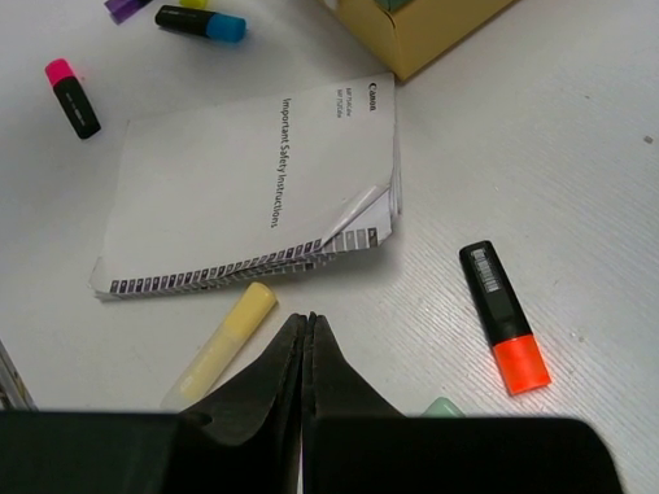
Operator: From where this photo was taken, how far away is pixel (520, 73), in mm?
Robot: Estimated at 415 millimeters.
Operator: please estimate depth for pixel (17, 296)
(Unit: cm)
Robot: Depth: 45.3 centimeters.
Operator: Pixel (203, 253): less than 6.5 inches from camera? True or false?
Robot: False
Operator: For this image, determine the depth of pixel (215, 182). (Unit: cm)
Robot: Pixel (215, 182) sits about 43.9 centimeters away.
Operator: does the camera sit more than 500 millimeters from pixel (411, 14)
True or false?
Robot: False
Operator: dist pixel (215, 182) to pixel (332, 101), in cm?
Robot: Around 12.2 centimeters, point to point.
